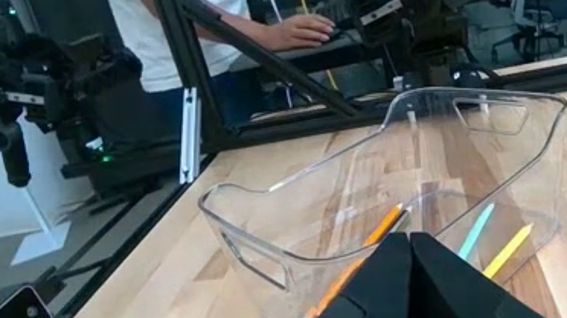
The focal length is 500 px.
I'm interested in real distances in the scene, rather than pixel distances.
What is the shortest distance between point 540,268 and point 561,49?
10.981 ft

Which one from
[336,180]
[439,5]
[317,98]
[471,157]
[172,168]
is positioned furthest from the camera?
[172,168]

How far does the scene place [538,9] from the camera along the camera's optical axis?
9.994ft

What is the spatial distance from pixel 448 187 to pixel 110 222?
270.6 cm

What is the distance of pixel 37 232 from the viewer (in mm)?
3073

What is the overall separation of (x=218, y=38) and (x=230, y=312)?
47.1 cm

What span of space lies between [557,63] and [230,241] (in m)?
0.667

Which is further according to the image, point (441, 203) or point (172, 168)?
point (172, 168)

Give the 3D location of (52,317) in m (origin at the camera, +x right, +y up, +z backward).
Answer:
(-0.193, -0.135, -0.453)

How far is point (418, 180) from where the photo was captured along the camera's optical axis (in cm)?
52.4

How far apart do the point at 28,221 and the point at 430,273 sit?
3349 millimetres

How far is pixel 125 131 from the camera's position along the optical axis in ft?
3.019

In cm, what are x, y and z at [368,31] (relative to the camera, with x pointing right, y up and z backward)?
(9.5, 14.2, -54.2)

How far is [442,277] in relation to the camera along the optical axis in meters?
0.078

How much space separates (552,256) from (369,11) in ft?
1.055

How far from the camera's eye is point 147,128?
0.943 metres

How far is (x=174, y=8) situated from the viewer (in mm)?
732

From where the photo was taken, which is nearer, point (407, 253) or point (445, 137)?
point (407, 253)

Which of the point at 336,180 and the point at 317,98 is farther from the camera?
the point at 317,98

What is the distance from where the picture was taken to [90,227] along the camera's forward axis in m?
2.943

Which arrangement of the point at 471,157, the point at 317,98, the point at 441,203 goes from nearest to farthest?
1. the point at 441,203
2. the point at 471,157
3. the point at 317,98

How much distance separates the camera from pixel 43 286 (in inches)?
18.15

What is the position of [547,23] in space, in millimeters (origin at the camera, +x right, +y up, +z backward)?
(1769, 917, -3085)
